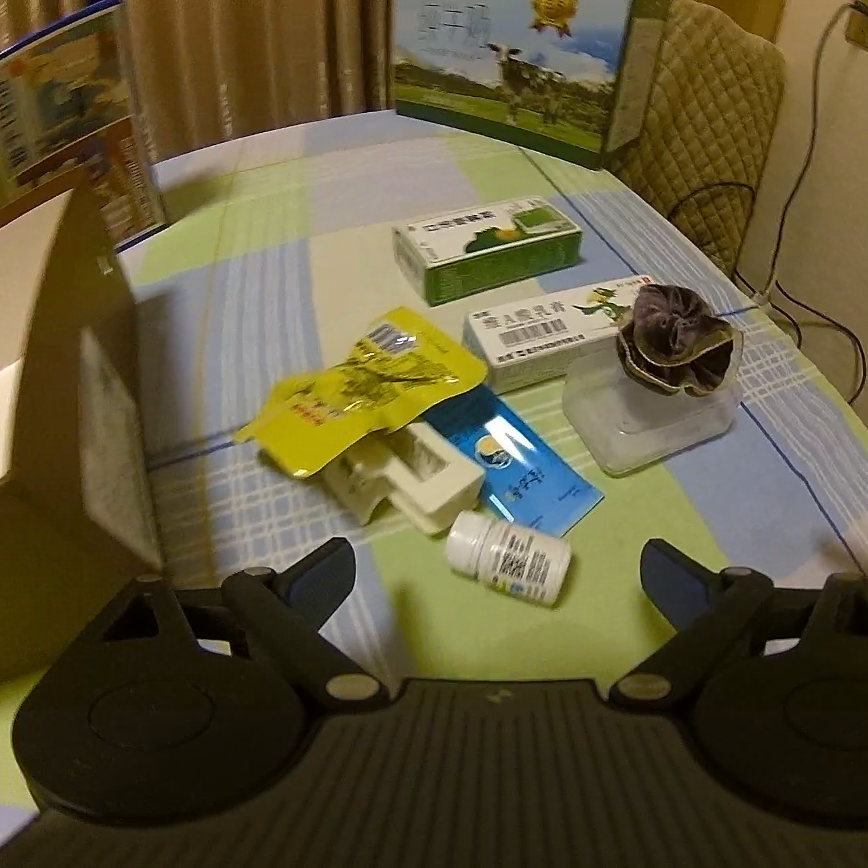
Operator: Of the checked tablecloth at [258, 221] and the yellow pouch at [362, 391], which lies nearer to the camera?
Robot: yellow pouch
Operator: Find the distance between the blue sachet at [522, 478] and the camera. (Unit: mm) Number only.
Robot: 230
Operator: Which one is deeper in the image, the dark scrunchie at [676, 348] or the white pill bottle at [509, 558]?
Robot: dark scrunchie
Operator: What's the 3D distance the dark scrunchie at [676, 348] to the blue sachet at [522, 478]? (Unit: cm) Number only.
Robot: 9.3
